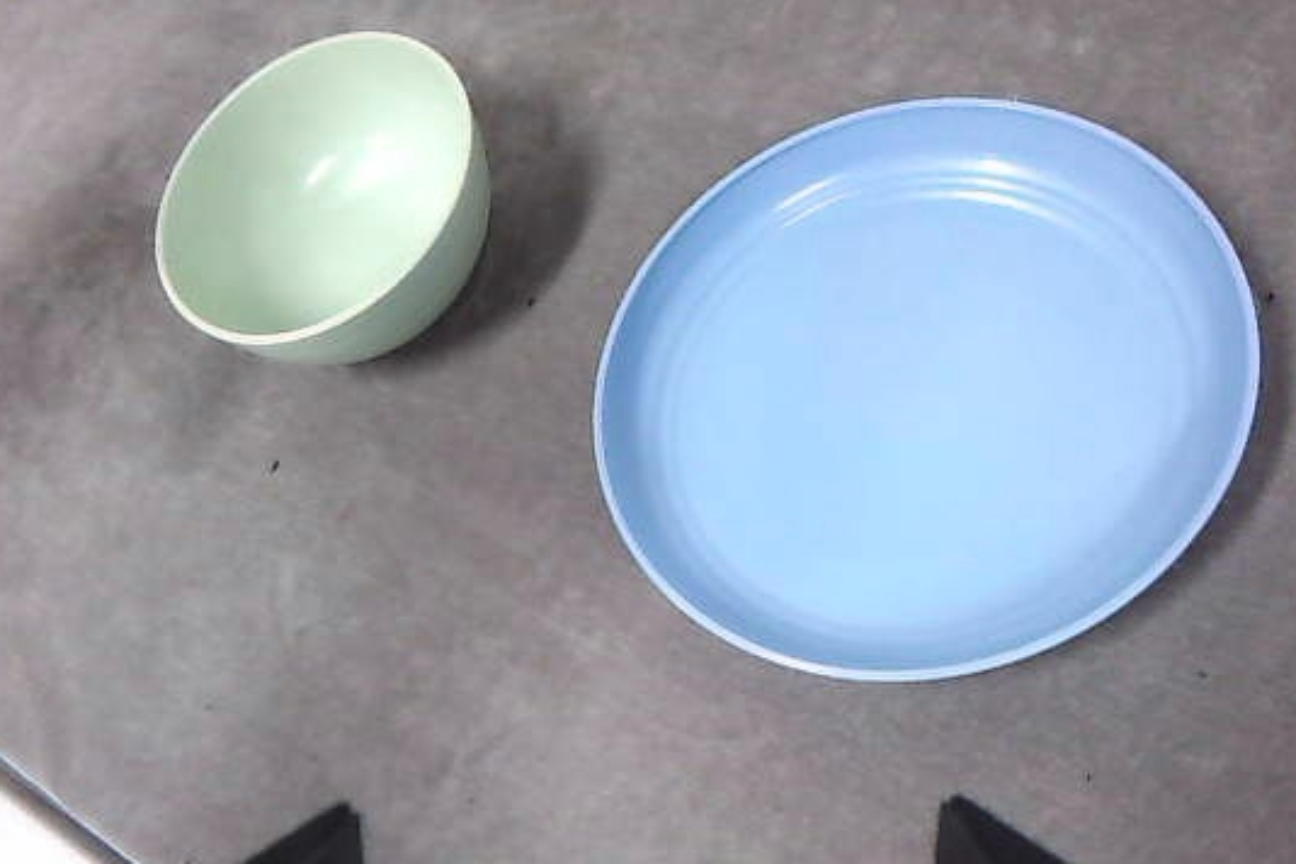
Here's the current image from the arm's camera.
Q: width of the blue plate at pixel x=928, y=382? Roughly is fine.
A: That'd be about 0.20 m.
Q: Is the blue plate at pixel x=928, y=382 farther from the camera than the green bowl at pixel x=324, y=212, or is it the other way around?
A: The green bowl lies farther out.
